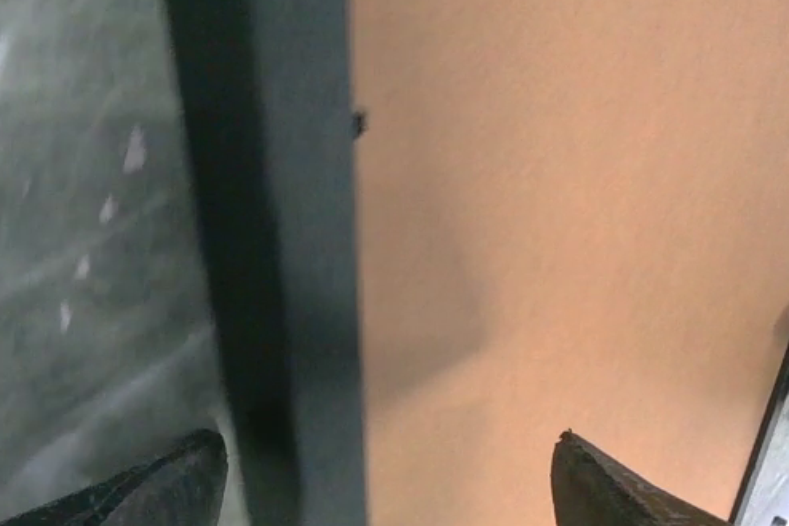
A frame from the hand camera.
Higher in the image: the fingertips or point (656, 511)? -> In the image, the fingertips appear higher than point (656, 511).
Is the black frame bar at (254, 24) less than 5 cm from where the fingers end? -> no
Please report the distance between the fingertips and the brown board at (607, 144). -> From the end effector fingertips to the brown board at (607, 144) it is 11.9 cm.
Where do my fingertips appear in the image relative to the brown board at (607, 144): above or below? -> The fingertips appear below the brown board at (607, 144) in the image.
